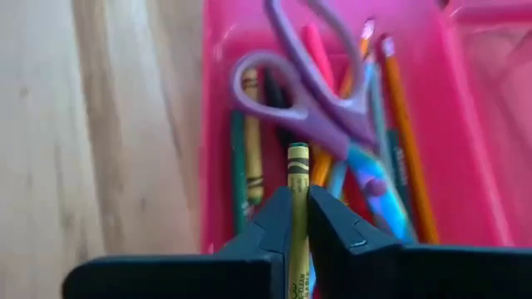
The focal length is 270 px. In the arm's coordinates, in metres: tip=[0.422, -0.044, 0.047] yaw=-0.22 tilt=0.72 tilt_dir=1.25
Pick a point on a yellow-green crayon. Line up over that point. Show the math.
Yellow-green crayon: pixel (298, 199)
Going straight down, the gripper lands at: (281, 212)
Gap right in the image ≈ -0.002 m
Gap up in the image ≈ -0.004 m
Image right, in the arm's axes = (cos(yaw), sin(yaw)) = (cos(-0.22), sin(-0.22)) = (0.976, -0.218)
Image up, in the arm's axes = (-sin(yaw), cos(yaw)) = (0.218, 0.976)
Move = gap right × image right + gap up × image up = -0.002 × (0.976, -0.218) + (-0.004) × (0.218, 0.976) = (-0.003, -0.003) m
New position = tip + move = (0.422, -0.044) + (-0.003, -0.003) = (0.419, -0.047) m
Distance to move = √((-0.003)² + (-0.003)²) = 0.004 m
Lined up already (within 0.02 m)? 0.004 < 0.02, so yes
